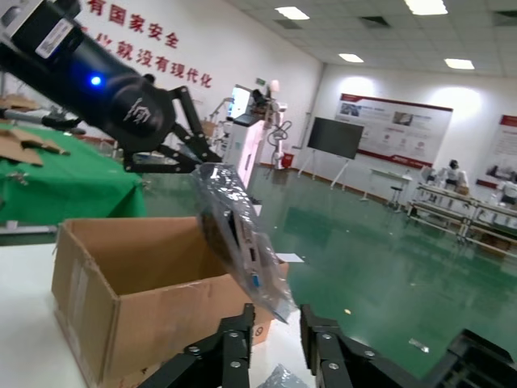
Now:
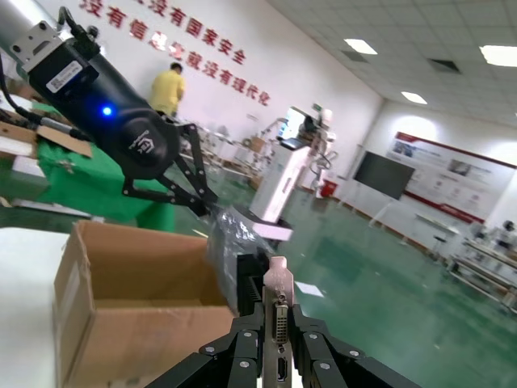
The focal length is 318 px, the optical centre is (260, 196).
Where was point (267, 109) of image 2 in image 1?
[211, 91]
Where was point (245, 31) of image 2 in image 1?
[173, 12]
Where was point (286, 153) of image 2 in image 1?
[241, 130]
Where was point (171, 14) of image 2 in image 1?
[89, 2]
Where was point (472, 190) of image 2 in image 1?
[417, 138]
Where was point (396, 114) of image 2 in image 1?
[337, 76]
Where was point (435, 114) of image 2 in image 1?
[372, 71]
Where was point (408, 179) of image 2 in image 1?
[359, 138]
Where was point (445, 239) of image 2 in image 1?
[401, 188]
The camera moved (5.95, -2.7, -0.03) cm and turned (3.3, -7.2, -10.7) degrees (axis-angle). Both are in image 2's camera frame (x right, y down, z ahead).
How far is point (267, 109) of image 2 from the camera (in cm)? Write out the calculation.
Match in image 1: (211, 91)
Lens distortion: small
Corrected for the turn = (211, 91) rotated by (-3.3, 7.2, 10.7) degrees = (270, 108)
Parallax in x = 270 - 267 = 3 px, too small to triangulate
Depth ≈ 708.8 cm
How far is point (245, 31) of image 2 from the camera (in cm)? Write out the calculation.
Match in image 1: (173, 12)
Lens distortion: small
Corrected for the turn = (173, 12) rotated by (-3.3, 7.2, 10.7) degrees = (248, 30)
Parallax in x = 248 - 245 = 3 px, too small to triangulate
Depth ≈ 652.2 cm
